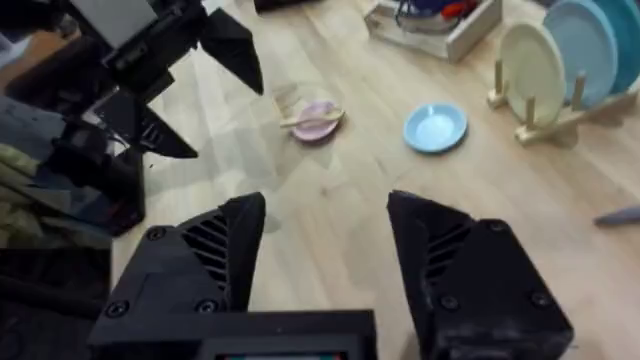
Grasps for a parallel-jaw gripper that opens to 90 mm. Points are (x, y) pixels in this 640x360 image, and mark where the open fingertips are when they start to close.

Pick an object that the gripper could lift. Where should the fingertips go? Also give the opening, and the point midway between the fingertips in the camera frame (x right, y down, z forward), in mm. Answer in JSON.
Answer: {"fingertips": [[401, 140], [471, 120]], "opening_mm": 90, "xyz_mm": [145, -57, 476]}

